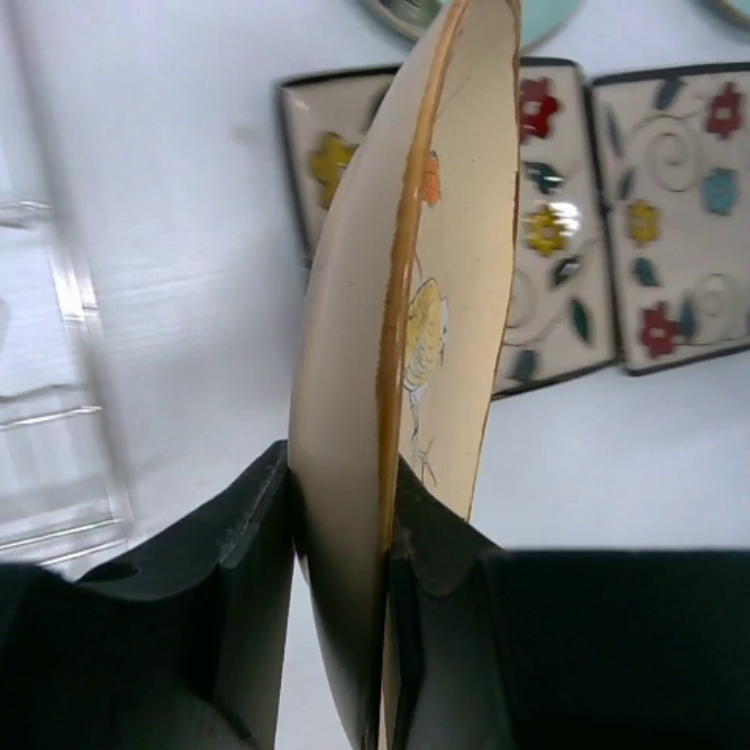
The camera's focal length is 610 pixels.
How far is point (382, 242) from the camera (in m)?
0.098
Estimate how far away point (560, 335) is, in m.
0.416
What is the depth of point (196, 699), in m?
0.064
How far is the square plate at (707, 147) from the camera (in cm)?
44.4
